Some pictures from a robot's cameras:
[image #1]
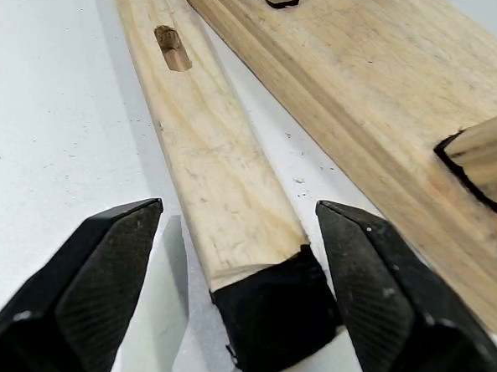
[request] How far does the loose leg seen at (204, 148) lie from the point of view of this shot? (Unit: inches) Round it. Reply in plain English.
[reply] Close to 4 inches.
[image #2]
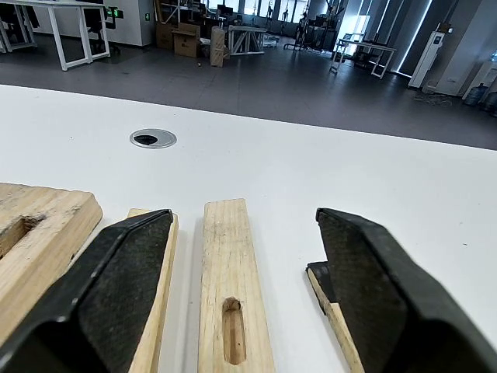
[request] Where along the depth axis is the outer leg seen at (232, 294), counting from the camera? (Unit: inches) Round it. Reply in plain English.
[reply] Estimated at 5 inches.
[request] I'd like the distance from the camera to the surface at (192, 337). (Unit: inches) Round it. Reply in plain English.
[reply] About 5 inches.
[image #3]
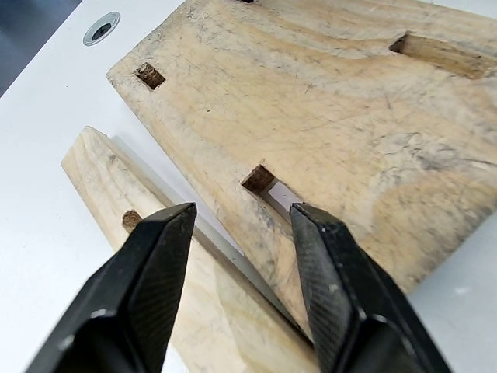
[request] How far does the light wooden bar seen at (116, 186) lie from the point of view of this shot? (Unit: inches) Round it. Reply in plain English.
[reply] Close to 6 inches.
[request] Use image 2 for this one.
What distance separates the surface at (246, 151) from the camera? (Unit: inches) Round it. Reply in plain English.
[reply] I'd say 13 inches.
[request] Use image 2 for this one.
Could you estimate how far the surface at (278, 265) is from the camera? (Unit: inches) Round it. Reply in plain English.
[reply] Looks like 7 inches.
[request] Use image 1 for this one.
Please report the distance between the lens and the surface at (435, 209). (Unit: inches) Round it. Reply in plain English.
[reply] Looks like 4 inches.
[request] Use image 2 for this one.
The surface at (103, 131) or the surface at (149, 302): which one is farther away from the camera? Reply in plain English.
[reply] That would be the surface at (103, 131).
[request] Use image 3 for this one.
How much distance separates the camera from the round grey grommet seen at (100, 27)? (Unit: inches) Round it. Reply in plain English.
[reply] About 12 inches.
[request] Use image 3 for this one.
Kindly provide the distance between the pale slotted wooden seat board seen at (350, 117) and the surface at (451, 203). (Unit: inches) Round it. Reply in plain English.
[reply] About 2 inches, straight-line.
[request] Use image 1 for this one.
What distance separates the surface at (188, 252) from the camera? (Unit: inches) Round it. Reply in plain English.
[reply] It's 4 inches away.
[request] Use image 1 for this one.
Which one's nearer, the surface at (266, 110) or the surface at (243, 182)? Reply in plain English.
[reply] The surface at (243, 182), I think.
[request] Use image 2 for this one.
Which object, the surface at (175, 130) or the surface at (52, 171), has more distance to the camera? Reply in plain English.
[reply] Looks like the surface at (175, 130).
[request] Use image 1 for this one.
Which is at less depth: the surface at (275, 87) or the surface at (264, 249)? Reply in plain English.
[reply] The surface at (264, 249), it seems.
